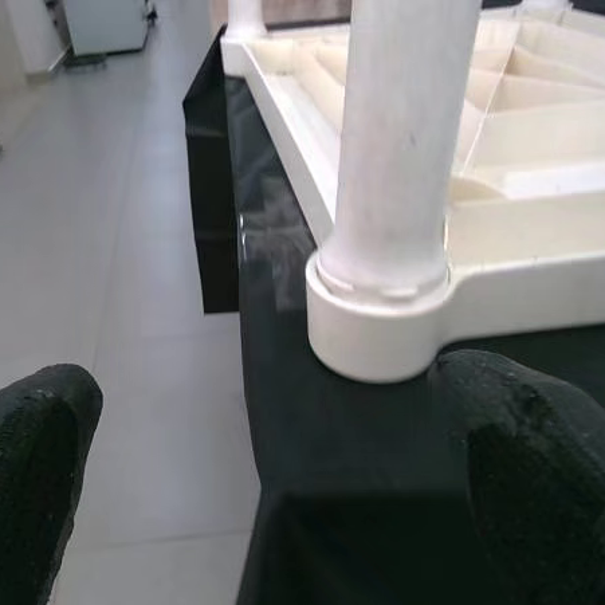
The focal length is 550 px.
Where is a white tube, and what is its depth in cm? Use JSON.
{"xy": [411, 46], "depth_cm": 16.1}
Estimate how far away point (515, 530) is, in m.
0.07
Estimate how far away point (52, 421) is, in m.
0.08
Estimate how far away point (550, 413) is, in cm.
7.2
